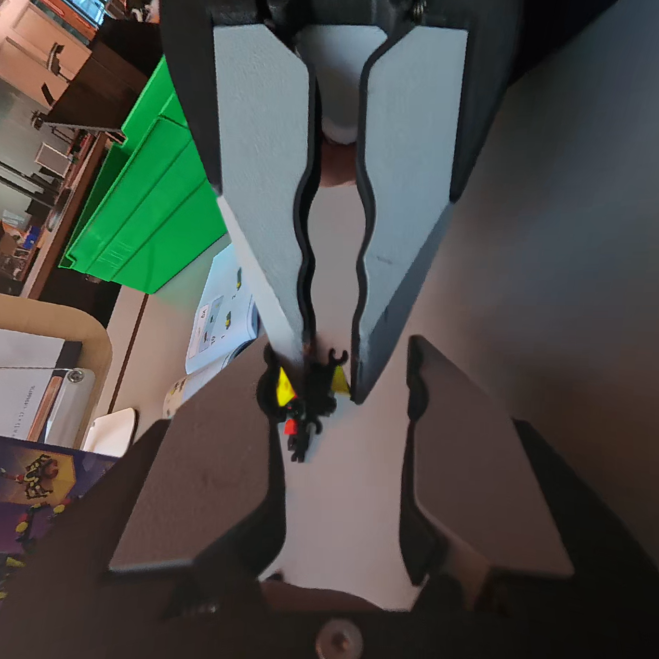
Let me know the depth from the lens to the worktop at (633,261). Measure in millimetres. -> 125 millimetres from the camera.
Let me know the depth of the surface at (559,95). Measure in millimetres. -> 177 millimetres from the camera.
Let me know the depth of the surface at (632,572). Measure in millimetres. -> 55 millimetres from the camera.
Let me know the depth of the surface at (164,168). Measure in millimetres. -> 345 millimetres from the camera.
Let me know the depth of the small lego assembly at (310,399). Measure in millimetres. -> 119 millimetres from the camera.
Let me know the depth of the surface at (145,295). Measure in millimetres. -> 574 millimetres from the camera.
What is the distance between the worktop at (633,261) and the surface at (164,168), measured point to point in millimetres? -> ~338 millimetres
